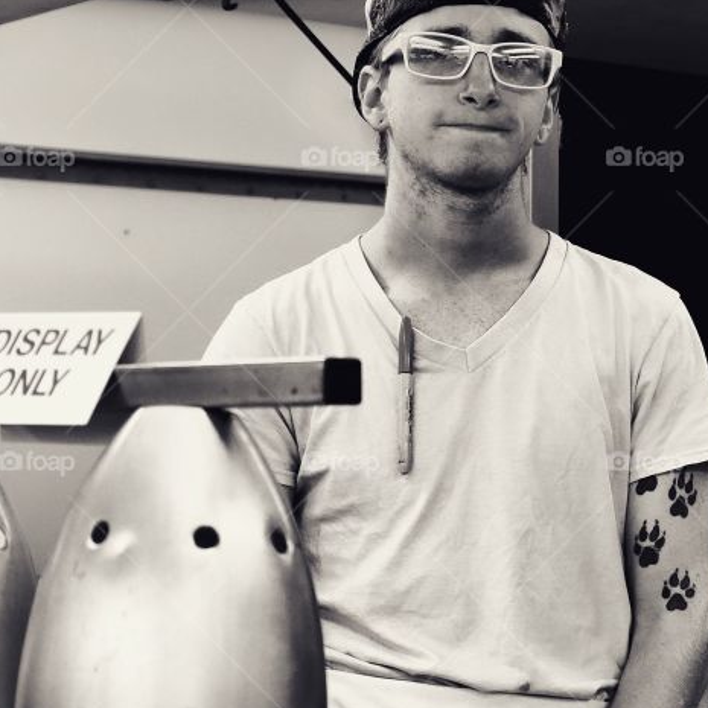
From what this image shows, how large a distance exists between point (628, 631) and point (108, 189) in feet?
4.01

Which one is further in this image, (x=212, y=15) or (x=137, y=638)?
(x=212, y=15)

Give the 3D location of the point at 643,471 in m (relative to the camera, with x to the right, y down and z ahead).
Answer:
(0.26, 0.11, 1.82)

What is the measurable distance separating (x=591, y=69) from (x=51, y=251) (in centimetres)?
116

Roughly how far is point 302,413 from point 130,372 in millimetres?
826

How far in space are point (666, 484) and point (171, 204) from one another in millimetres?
1207

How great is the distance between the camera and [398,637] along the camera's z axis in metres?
1.75

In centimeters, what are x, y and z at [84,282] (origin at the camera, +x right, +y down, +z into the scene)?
(-36, -10, 274)

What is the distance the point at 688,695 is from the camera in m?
1.79

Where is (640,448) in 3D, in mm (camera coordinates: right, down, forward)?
(258, 85, 1831)

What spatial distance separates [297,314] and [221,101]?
109cm

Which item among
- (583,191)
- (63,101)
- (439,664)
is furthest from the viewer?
(583,191)

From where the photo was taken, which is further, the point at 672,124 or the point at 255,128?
the point at 672,124

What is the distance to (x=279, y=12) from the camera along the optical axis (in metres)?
2.95

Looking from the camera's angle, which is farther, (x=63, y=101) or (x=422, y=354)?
(x=63, y=101)

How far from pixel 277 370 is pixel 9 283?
1.75 m

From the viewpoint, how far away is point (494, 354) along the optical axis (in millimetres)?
1797

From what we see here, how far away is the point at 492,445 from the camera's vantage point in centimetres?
178

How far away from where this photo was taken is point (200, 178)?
2.88 m

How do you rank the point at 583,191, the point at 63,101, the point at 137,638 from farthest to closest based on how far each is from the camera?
1. the point at 583,191
2. the point at 63,101
3. the point at 137,638

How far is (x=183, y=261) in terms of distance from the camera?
2851 mm

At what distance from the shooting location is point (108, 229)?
2776 mm

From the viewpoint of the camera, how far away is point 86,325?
1.03 m
